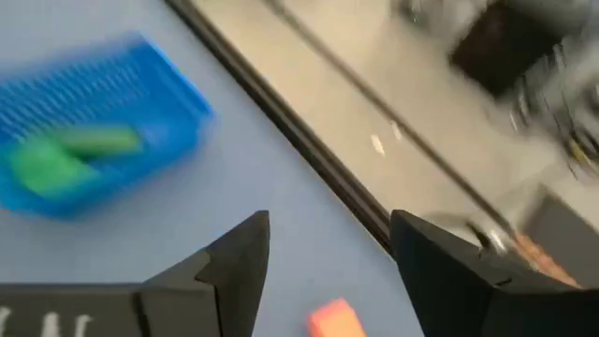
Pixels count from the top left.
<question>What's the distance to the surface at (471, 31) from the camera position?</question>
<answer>Its depth is about 6.8 ft.</answer>
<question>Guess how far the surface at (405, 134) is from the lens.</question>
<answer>I'd say 5.4 ft.</answer>
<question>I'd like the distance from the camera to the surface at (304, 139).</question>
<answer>I'd estimate 1.0 ft.</answer>
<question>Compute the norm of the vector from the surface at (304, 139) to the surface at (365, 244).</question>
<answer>That's roughly 0.4 ft.</answer>
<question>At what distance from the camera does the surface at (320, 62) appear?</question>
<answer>About 5.8 ft.</answer>
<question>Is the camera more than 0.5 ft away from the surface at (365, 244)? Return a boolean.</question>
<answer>True</answer>
